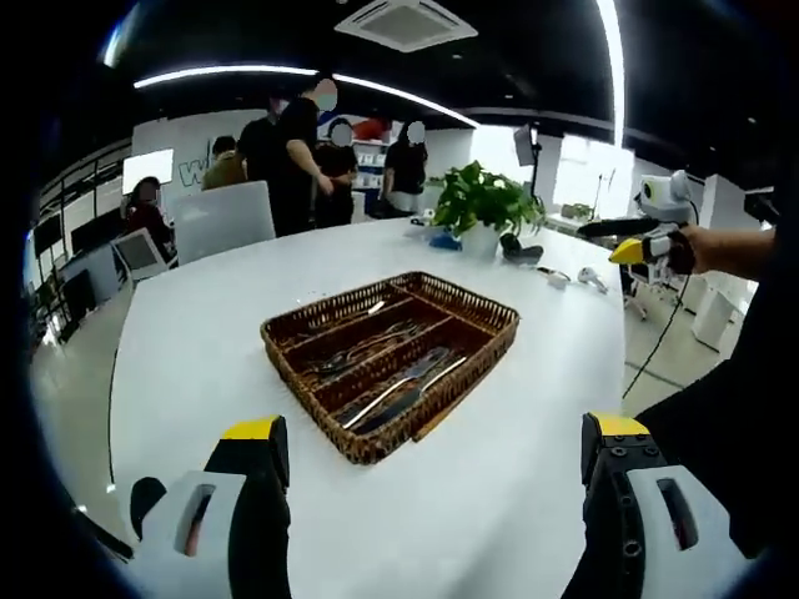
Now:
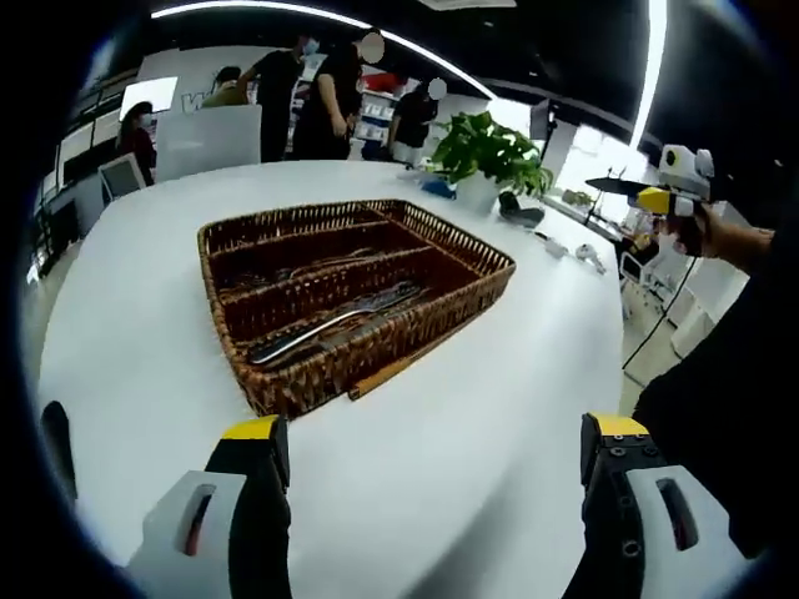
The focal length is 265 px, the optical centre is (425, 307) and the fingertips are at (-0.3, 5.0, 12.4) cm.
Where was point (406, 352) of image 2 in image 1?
[447, 404]
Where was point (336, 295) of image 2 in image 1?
[388, 369]
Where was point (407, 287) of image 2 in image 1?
[438, 351]
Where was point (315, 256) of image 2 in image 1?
[360, 337]
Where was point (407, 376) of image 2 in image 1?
[451, 421]
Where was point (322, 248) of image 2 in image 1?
[366, 330]
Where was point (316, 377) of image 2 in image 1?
[394, 431]
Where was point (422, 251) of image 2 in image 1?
[445, 322]
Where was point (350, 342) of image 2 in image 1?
[412, 407]
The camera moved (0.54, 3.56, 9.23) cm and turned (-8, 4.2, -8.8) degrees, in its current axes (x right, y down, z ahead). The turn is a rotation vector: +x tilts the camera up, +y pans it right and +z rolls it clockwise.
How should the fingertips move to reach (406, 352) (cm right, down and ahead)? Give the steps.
Match in image 1: (447, 404)
Lens distortion: too large to triangulate
Depth ≈ 22.9 cm
Right of the camera = (x − centre x) × depth / focal length = (406 − 425) × 22.9 / 265 = -1.6 cm
Down from the camera = (y − centre y) × depth / focal length = (352 − 307) × 22.9 / 265 = 3.9 cm
From the fingertips = (right, down, depth) − fingertips = (-1.6, 3.9, 22.9) − (-0.3, 5.0, 12.4) = (-1.3, -1.1, 10.5) cm
If I closed now, would that point be between the fingertips? no
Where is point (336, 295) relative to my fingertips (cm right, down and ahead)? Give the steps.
Match in image 1: (388, 369)
Lens distortion: too large to triangulate
Depth ≈ 24.8 cm
Right of the camera ≈ -8.7 cm
Down from the camera ≈ -1.2 cm
From the fingertips = (right, down, depth) − fingertips = (-8.7, -1.2, 24.8) − (-0.3, 5.0, 12.4) = (-8.4, -6.2, 12.4) cm
If I closed now, would that point be between the fingertips? no
